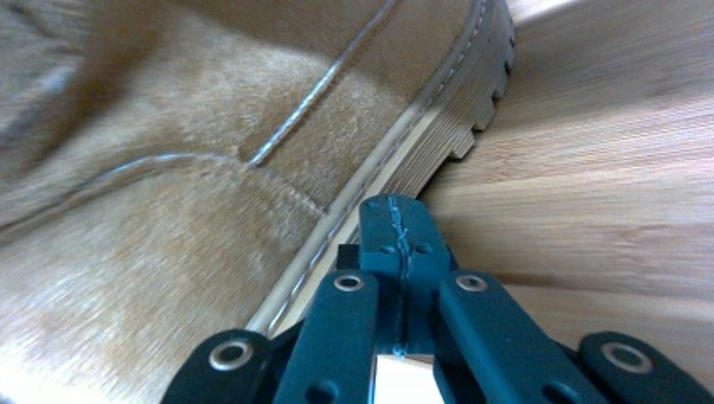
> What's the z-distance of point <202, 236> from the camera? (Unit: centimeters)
9.0
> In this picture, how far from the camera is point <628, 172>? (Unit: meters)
0.111
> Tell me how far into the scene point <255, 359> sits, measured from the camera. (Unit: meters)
0.056
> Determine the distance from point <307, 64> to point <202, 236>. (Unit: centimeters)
5.5
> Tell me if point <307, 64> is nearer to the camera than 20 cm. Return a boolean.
True
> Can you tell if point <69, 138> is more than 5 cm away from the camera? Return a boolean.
True
